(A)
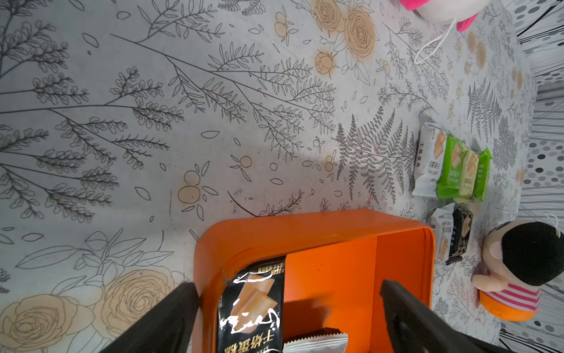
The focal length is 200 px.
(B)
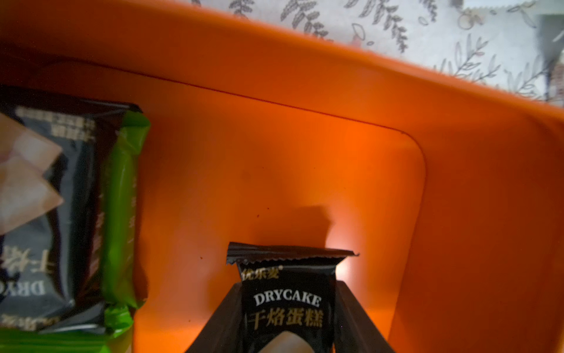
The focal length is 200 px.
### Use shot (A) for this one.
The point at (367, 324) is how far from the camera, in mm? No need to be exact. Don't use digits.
Two hundred sixteen millimetres

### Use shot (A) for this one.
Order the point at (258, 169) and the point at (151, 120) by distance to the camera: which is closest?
The point at (151, 120)

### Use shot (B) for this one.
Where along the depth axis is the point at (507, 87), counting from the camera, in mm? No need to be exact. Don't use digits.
One hundred two millimetres

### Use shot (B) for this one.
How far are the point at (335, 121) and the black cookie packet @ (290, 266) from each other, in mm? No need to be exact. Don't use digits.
Sixty-three millimetres

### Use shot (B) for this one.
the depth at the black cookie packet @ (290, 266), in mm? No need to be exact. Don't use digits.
Seventy-nine millimetres

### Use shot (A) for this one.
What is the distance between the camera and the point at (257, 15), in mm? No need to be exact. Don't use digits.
One hundred forty-one millimetres

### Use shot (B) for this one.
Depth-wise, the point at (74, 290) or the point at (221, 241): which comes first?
The point at (74, 290)

